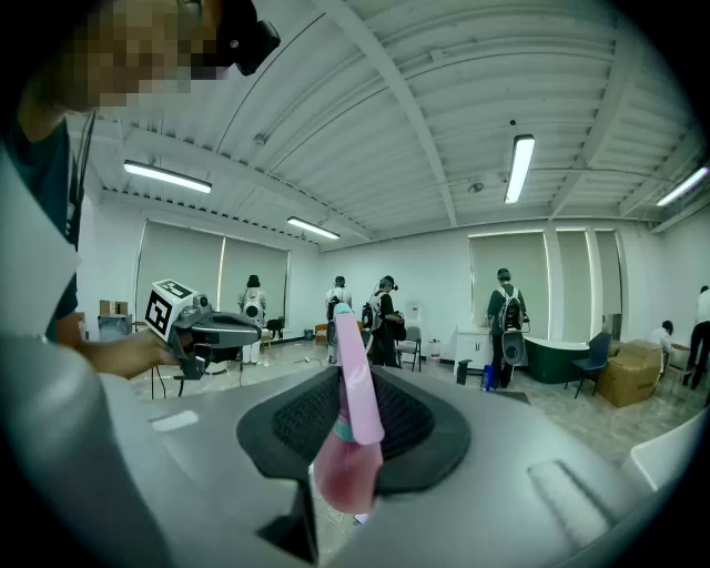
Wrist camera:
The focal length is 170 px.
Do you think the point at [213, 184] or the point at [456, 206] is closer to the camera?
Answer: the point at [213, 184]
Which is farther out, the point at [447, 342] or the point at [361, 305]?
Answer: the point at [361, 305]
i need the depth for the point at [476, 265]
(in feet) Round it.
Answer: about 10 ft
How far is the point at [421, 171] from me, looking through this camera? (in feet) Round it.
Answer: about 6 ft
